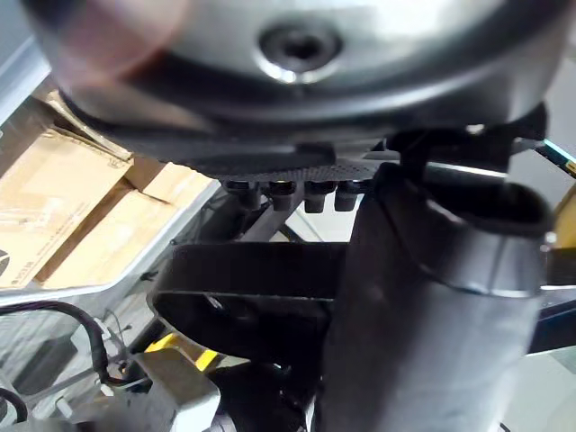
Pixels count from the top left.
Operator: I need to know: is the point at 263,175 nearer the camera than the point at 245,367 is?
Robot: yep
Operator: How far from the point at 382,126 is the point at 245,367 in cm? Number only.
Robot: 17.9
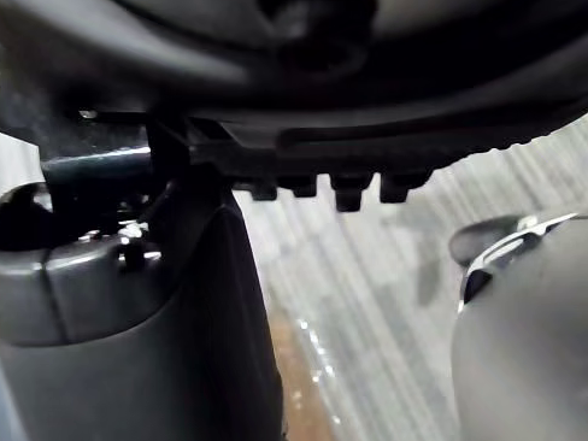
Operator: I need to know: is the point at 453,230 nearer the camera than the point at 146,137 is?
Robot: nope
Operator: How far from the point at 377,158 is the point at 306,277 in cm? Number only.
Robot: 61.6
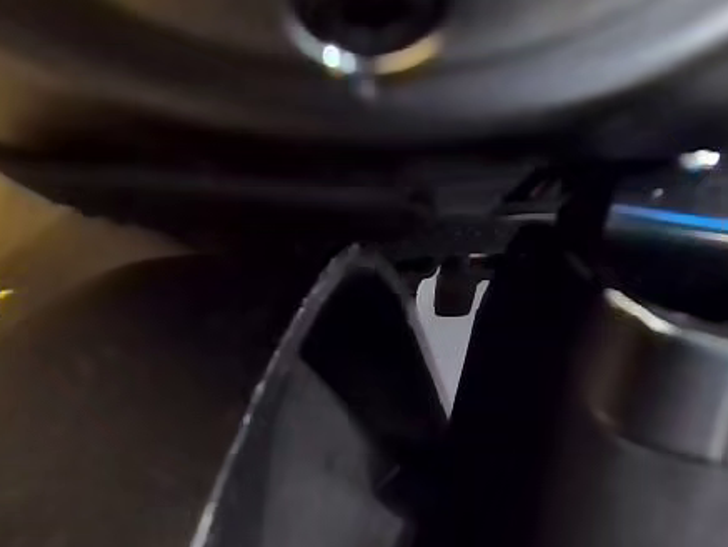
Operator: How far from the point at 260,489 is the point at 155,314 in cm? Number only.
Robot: 2.8
